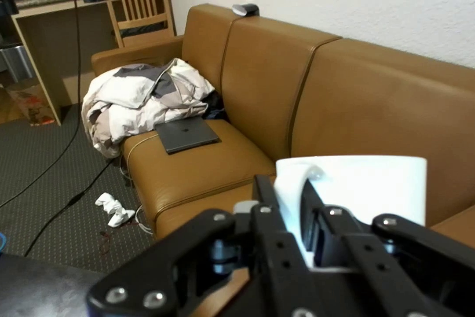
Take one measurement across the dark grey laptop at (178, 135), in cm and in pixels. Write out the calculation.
Actual size ≈ 22.6 cm
Edges: (160, 140), (210, 127)
Size in pixels = sqrt((210 - 160)^2 + (140 - 127)^2) = 52 px
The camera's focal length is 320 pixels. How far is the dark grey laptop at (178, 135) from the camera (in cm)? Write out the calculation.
Distance from the camera = focal length * actual size / size in pixels = 320 * 22.6 / 52 = 139.1 cm
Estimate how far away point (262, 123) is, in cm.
126.9
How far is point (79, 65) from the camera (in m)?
2.853
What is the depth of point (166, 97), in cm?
154.9
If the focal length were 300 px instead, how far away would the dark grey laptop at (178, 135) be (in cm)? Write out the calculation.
Distance from the camera = focal length * actual size / size in pixels = 300 * 22.6 / 52 = 130.4 cm
